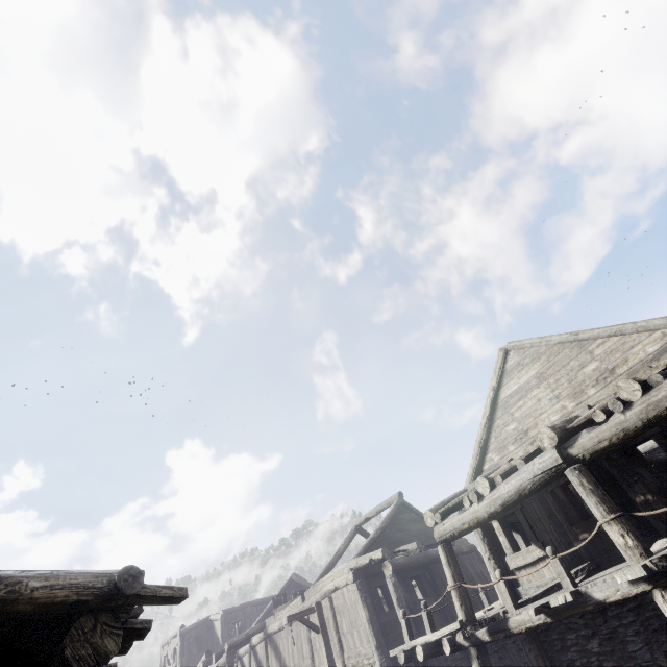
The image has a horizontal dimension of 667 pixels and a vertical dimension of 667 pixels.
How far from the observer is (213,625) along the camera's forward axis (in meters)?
26.9

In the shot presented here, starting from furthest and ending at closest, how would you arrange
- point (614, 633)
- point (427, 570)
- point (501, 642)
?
point (427, 570) > point (501, 642) > point (614, 633)

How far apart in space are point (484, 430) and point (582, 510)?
335 cm

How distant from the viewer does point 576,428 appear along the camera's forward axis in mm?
8406

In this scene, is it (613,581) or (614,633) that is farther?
(614,633)

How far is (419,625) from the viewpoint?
47.0 ft

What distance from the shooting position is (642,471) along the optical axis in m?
7.93

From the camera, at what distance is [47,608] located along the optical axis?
12.3 ft

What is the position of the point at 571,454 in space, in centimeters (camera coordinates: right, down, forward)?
(518, 264, 726)

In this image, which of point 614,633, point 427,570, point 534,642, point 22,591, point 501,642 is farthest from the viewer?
point 427,570

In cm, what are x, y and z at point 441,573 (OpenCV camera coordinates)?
(560, 1248, 1733)

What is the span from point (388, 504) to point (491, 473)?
1261 centimetres

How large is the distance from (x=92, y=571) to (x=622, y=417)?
921 cm

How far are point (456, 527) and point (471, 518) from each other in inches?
23.3

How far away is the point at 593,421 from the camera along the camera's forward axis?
8820 millimetres

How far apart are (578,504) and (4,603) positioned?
37.7ft

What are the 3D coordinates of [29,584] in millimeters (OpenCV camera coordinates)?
(-3395, 2801, 3727)

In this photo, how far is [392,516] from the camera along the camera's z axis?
717 inches

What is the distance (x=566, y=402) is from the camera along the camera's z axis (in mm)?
9680

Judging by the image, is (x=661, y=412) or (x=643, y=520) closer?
(x=661, y=412)

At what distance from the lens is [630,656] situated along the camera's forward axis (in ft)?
23.8

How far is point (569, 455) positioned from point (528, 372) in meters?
3.85
